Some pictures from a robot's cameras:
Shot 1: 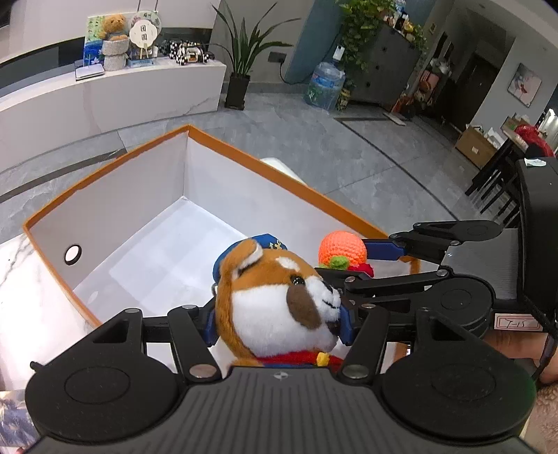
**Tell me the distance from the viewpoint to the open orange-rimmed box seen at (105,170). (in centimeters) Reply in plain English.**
The open orange-rimmed box seen at (105,170) is at a depth of 18.2 cm.

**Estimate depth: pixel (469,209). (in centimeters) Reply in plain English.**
Pixel (469,209) lies at roughly 172.8 cm from the camera.

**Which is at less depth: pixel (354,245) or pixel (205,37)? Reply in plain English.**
Looking at pixel (354,245) and pixel (205,37), what sits nearer the lens is pixel (354,245).

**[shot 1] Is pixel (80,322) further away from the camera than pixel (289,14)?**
No.

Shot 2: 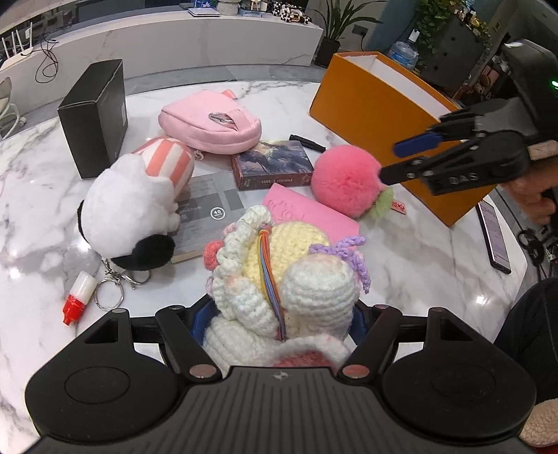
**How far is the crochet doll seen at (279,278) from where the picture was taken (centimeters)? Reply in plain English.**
The estimated depth of the crochet doll seen at (279,278) from the camera is 10.6 cm.

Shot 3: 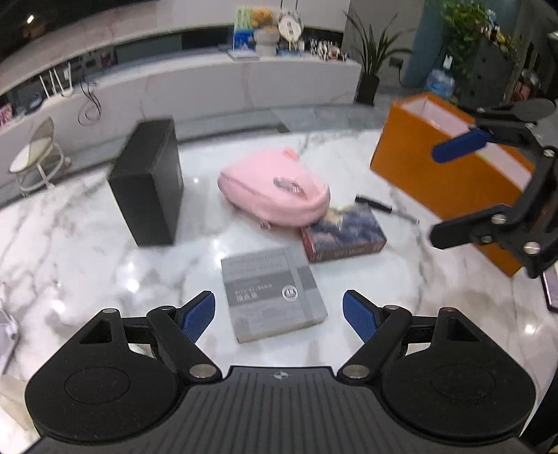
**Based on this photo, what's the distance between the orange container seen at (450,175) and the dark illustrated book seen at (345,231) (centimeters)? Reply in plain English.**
The orange container seen at (450,175) and the dark illustrated book seen at (345,231) sit about 17.8 cm from each other.

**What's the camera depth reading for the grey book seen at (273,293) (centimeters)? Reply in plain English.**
The distance between the lens and the grey book seen at (273,293) is 22.2 cm.

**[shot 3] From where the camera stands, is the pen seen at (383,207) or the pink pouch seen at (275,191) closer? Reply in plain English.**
Of the pen seen at (383,207) and the pink pouch seen at (275,191), the camera is closer to the pink pouch.

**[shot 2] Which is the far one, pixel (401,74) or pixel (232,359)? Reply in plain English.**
Out of pixel (401,74) and pixel (232,359), the one further from the camera is pixel (401,74).

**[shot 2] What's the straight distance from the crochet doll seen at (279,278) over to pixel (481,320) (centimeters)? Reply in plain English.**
Between the crochet doll seen at (279,278) and pixel (481,320), the distance is 34.2 cm.

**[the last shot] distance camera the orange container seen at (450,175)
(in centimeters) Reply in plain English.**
In camera coordinates, the orange container seen at (450,175) has a depth of 28.8 cm.

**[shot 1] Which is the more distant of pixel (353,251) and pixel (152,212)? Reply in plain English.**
Of the pair pixel (353,251) and pixel (152,212), the one farther out is pixel (152,212).

